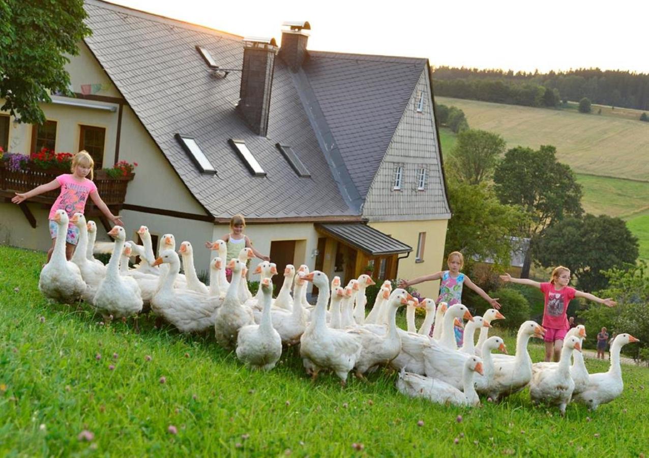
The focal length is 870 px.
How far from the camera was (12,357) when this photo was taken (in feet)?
21.6

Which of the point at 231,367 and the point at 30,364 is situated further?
the point at 231,367

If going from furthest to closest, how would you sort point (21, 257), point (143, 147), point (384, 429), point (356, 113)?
point (356, 113), point (143, 147), point (21, 257), point (384, 429)

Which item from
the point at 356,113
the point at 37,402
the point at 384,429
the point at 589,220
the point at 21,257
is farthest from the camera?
the point at 589,220

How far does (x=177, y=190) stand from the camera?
2519 centimetres

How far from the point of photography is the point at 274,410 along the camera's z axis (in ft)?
24.7

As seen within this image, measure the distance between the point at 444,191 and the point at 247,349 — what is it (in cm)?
3202

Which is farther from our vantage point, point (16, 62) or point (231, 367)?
point (16, 62)

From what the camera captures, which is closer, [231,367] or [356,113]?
[231,367]

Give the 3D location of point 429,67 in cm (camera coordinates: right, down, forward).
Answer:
(440, -677, 3628)

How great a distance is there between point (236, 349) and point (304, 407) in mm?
2096

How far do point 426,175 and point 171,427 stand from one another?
33.6m

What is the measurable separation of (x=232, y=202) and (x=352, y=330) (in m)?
15.3

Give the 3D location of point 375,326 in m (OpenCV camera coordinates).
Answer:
(0.69, 1.32, 11.63)

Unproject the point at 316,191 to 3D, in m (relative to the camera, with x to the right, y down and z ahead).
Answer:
(-0.28, -1.34, 30.59)

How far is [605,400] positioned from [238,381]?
548 centimetres

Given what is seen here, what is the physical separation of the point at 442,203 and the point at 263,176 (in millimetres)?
14303

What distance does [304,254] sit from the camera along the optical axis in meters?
29.4

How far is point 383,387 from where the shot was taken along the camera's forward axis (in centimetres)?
1045

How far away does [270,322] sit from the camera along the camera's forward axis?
960 centimetres

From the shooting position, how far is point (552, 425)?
32.3 feet

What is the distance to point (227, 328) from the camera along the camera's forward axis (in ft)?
34.0

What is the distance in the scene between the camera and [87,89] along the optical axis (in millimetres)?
26266
